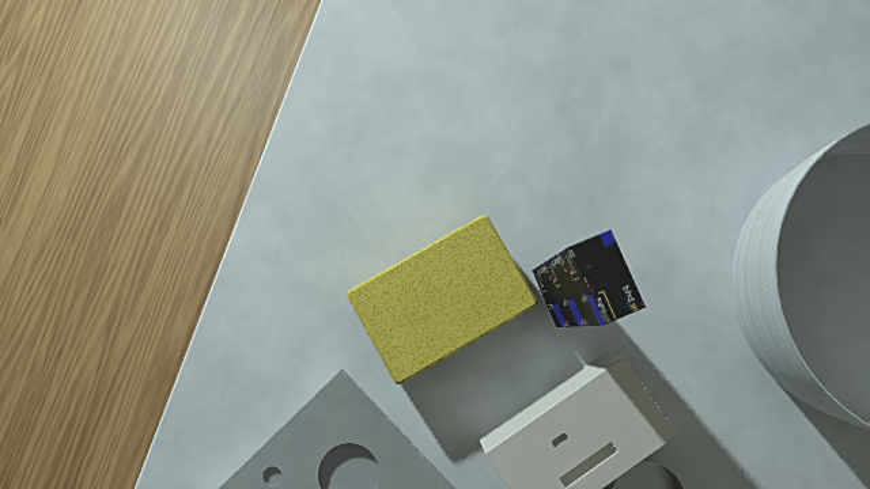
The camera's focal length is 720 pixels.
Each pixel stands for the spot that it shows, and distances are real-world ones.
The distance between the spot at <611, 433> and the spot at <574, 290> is 0.110 metres.
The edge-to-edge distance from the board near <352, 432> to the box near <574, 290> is 0.131 metres.
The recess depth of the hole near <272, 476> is 0.003 metres.
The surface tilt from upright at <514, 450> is 90°.
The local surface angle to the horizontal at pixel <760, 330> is 84°.
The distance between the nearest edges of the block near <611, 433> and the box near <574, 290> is 0.030 metres.
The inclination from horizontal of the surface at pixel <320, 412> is 0°.
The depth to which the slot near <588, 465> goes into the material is 0.003 metres.
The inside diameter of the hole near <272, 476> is 0.013 metres.
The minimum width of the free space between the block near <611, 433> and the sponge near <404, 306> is 0.057 metres.
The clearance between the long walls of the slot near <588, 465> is 0.008 metres.
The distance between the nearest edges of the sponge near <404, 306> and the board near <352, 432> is 0.023 metres.
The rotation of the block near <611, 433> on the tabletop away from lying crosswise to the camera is 34°.
